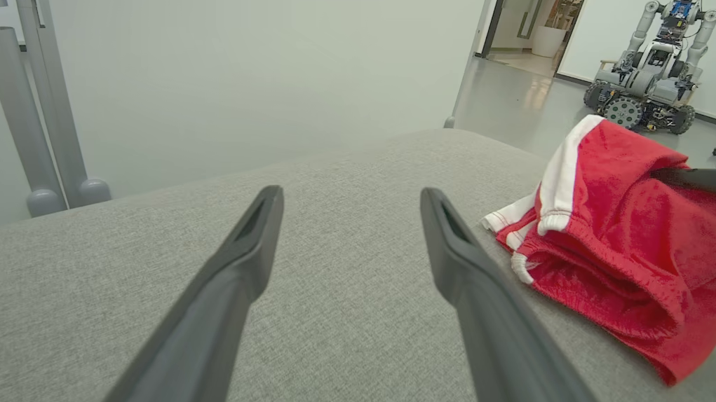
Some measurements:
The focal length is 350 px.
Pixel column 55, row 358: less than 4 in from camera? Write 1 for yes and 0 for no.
0

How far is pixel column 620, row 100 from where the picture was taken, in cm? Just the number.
286.3

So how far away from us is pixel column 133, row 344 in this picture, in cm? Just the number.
17.6

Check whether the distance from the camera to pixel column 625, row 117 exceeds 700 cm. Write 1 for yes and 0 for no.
0

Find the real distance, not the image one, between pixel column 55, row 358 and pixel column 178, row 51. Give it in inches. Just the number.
19.1

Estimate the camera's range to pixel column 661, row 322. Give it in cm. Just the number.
22.5

